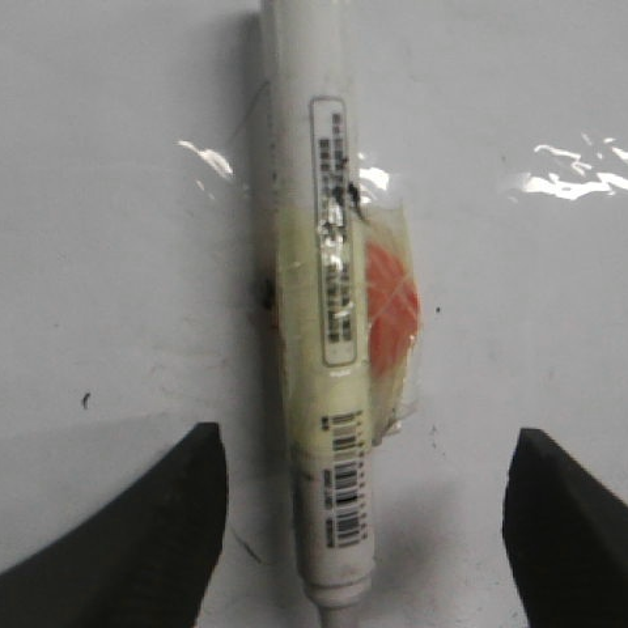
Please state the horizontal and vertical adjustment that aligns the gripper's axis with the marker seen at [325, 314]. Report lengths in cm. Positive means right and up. -0.8, 2.7
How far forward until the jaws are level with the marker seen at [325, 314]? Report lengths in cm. 0.8
